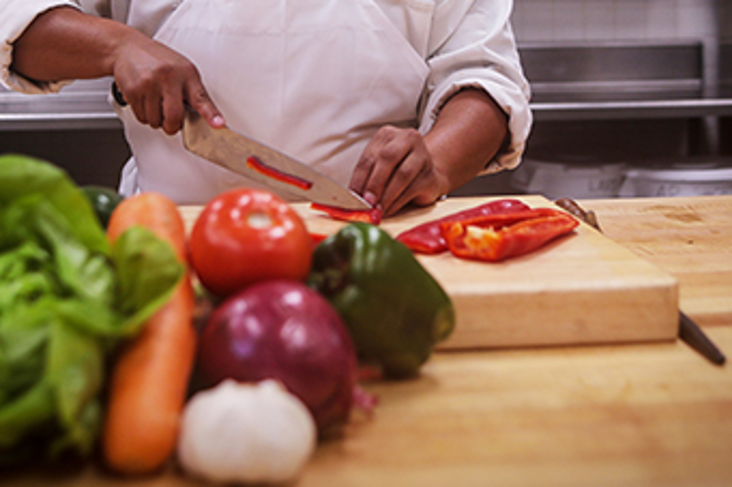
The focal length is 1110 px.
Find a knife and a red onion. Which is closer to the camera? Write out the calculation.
Knife: pixel (260, 164), depth ≈ 100.2 cm
Red onion: pixel (284, 346), depth ≈ 64.3 cm
Depths: 64.3 < 100.2
Closer to the camera: red onion
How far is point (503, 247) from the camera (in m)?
0.86
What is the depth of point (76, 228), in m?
0.68
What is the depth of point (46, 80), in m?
1.16
